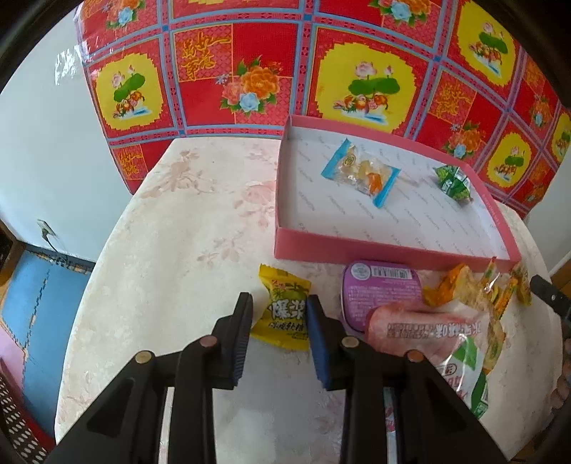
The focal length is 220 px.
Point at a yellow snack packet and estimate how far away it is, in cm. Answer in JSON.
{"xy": [284, 309], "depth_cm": 11.4}
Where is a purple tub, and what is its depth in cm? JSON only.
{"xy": [380, 290], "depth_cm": 11.9}
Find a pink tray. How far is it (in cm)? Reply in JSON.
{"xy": [357, 248], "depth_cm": 12.7}
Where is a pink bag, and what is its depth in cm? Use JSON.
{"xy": [439, 336], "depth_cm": 7.4}
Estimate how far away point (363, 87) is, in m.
0.18
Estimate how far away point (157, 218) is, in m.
0.16
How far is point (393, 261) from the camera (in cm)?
13.3
